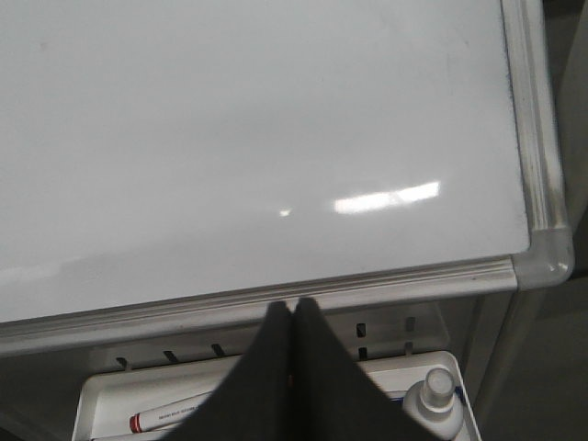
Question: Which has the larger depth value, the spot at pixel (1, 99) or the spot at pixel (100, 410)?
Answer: The spot at pixel (100, 410).

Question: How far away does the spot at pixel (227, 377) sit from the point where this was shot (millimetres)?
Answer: Around 79 mm.

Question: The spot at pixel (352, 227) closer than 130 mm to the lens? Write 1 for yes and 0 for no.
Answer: 0

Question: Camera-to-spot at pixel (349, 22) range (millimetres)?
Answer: Around 243 mm.

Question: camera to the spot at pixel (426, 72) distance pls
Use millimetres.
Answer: Around 243 mm.

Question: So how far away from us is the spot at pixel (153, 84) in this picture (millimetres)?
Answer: Around 250 mm.

